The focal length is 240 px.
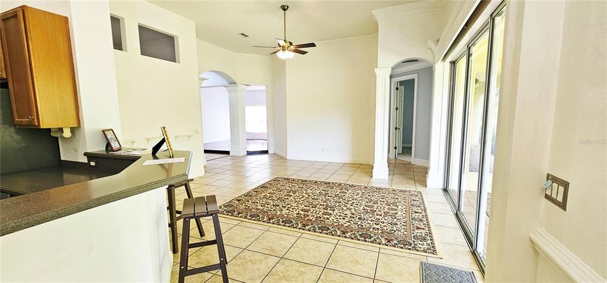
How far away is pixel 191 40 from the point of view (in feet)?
15.8

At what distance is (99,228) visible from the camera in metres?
1.19

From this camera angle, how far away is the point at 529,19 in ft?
3.55

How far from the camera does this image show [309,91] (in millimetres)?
6684

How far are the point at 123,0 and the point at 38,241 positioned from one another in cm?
406

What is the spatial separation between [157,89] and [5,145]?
7.36 ft

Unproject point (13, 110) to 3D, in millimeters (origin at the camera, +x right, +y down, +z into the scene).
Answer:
(-2510, -272, 2105)

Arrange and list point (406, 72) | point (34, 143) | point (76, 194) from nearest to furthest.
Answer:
1. point (76, 194)
2. point (34, 143)
3. point (406, 72)

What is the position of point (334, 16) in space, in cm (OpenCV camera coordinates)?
(60, -241, 470)

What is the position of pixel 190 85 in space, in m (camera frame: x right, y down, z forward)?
(-2.25, -1.11, 4.85)

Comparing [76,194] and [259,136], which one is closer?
[76,194]

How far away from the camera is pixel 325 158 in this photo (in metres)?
6.73

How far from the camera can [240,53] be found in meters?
7.24

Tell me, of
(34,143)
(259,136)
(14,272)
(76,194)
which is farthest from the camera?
(259,136)

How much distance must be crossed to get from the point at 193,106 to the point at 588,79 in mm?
5279

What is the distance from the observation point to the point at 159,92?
13.9 feet

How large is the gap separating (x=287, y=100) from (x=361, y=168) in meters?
2.81

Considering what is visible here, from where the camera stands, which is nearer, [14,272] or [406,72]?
[14,272]

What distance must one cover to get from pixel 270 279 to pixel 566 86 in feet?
7.07

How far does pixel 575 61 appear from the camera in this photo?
911mm

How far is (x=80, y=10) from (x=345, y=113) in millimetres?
5209

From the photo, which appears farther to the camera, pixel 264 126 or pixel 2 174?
pixel 264 126

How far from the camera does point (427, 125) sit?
20.1 feet
